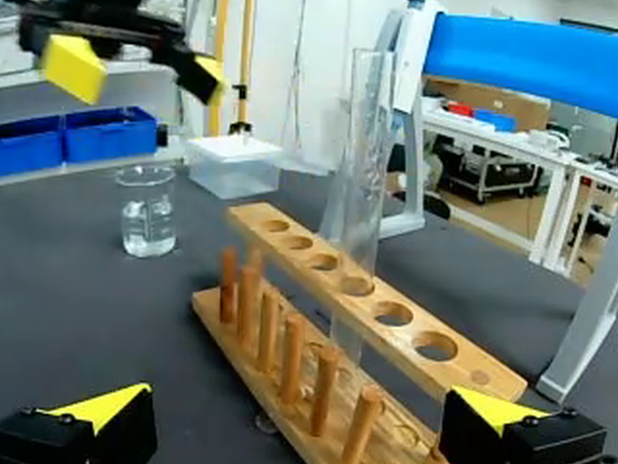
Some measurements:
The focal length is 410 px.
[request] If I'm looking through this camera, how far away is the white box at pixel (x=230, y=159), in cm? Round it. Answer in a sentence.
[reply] The depth of the white box at pixel (x=230, y=159) is 56cm.
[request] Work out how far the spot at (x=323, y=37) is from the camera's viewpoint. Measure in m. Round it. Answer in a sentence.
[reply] From the lens, the spot at (x=323, y=37) is about 2.63m away.
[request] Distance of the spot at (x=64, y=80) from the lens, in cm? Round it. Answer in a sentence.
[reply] Looking through the camera, the spot at (x=64, y=80) is about 17cm away.
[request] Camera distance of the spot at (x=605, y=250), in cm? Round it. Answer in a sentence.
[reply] In this image, the depth of the spot at (x=605, y=250) is roughly 23cm.
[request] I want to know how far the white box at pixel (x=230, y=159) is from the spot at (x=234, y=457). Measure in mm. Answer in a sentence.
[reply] Going straight from the white box at pixel (x=230, y=159) to the spot at (x=234, y=457) covers 425mm.
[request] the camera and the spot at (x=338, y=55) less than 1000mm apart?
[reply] no
